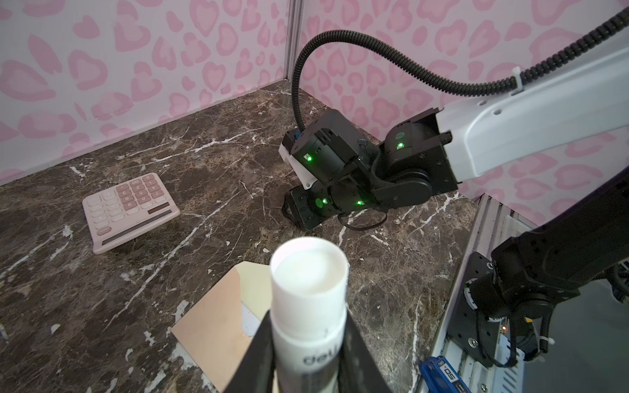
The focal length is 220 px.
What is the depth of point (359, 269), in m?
0.407
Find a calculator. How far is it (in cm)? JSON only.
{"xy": [134, 206], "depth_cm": 37.8}
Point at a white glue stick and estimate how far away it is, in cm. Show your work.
Pixel: (309, 285)
Edge pixels: (270, 314), (346, 314)
Size in the image = 346 - 270 = 76 px
Actual size ~ 2.3 cm
Depth = focal length * actual size / size in the image = 220 * 2.3 / 76 = 6.7 cm
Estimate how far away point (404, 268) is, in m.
0.425
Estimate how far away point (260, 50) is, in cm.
68.1
